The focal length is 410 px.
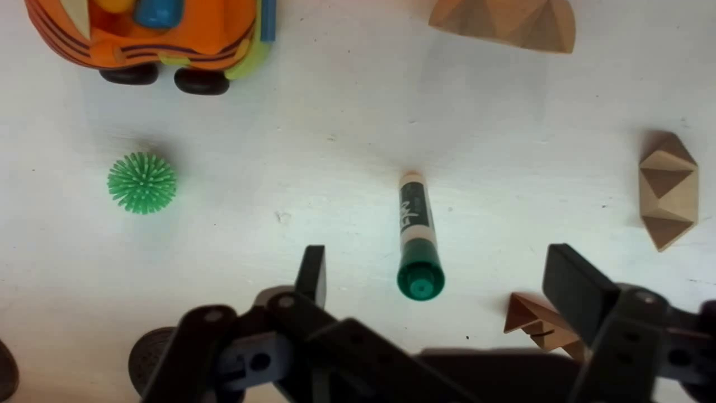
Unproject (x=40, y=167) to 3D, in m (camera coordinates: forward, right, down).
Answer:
(0.278, -0.216, -0.025)

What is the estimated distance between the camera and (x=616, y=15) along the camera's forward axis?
0.716 feet

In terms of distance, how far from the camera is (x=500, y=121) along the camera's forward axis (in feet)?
0.795

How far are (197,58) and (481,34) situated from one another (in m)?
0.143

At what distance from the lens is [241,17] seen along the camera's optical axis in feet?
0.628

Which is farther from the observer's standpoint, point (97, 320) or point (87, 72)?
point (97, 320)

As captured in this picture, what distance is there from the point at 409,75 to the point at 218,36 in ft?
0.349

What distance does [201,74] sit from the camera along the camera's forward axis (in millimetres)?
222

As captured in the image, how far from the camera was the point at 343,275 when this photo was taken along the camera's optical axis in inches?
11.32

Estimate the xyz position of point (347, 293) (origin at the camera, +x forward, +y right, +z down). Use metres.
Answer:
(0.293, -0.009, 0.064)

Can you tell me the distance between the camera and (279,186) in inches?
10.55

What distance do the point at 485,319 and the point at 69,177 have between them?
11.95 inches

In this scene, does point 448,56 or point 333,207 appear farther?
point 333,207

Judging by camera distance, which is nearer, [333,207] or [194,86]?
[194,86]

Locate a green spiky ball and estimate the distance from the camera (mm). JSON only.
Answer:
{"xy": [142, 183], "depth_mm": 243}

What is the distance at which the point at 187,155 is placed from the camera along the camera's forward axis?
0.872ft

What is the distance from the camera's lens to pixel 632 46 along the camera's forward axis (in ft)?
0.731

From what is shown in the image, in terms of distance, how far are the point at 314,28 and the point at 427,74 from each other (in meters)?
0.069
